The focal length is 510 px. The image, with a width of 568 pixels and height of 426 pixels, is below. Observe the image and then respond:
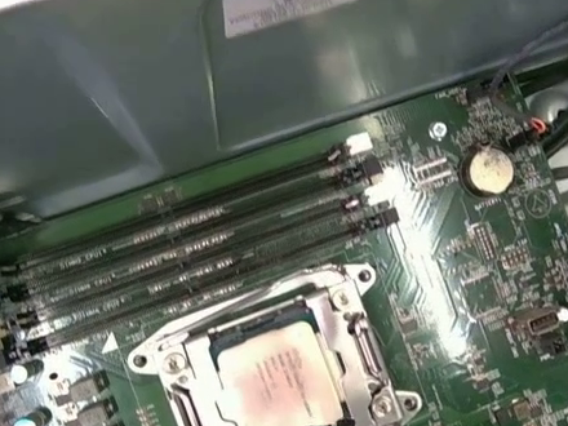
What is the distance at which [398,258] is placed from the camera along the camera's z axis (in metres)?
0.210

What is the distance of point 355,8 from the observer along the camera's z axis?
0.379ft

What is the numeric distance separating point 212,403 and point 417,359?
3.33 inches

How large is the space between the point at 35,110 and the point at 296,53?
6.2 centimetres

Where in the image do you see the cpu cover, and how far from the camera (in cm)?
[365,347], 19.9 cm

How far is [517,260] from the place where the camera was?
8.50 inches

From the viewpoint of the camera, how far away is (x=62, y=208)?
19.8cm

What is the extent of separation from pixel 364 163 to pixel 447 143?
0.047 metres

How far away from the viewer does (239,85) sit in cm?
13.9

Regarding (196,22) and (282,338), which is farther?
(282,338)

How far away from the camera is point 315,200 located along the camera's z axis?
20.7 centimetres

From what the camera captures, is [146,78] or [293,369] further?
[293,369]

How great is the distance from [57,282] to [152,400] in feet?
0.190

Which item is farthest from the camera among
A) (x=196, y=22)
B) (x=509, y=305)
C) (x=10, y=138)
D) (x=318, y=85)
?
(x=509, y=305)

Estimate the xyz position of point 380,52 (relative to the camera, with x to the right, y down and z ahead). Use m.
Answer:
(0.028, -0.047, 0.152)

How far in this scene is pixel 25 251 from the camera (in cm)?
19.5

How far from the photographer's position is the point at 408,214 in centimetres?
21.3

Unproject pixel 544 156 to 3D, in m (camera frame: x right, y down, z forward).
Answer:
(0.115, -0.025, 0.223)
